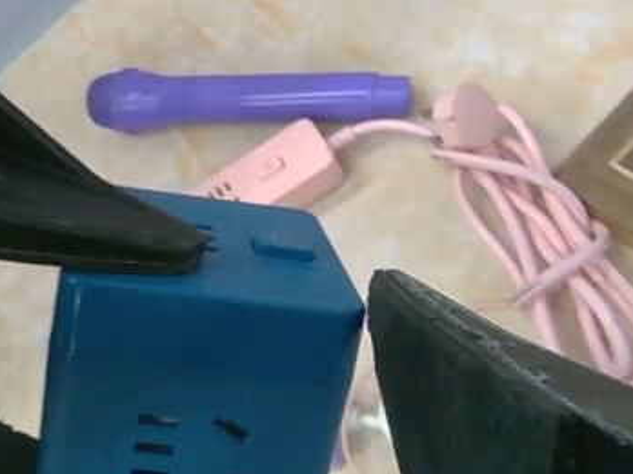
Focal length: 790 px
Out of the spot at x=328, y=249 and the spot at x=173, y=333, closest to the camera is the spot at x=173, y=333.
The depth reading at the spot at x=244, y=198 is 50.2 centimeters.
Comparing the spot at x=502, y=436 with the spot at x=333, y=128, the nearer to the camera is the spot at x=502, y=436.
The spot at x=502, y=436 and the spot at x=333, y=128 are 44.1 centimeters apart.
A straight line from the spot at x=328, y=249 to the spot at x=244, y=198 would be 33.5 centimeters long.
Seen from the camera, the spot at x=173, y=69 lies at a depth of 60.0 centimeters.
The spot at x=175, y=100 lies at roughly 54.3 centimeters from the camera.
